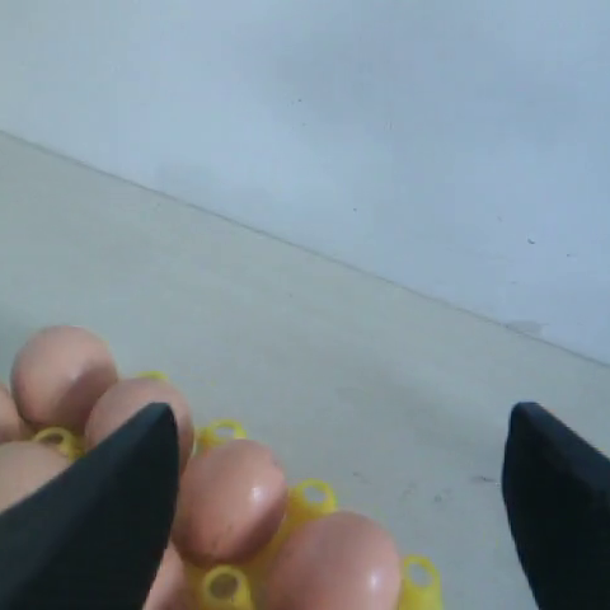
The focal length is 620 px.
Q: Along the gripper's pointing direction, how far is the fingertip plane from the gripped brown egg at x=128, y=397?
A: I'd say 126 millimeters.
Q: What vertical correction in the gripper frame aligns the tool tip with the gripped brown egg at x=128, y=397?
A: Move 65 millimeters down.
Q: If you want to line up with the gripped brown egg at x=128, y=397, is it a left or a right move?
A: For the gripped brown egg at x=128, y=397, it's left.
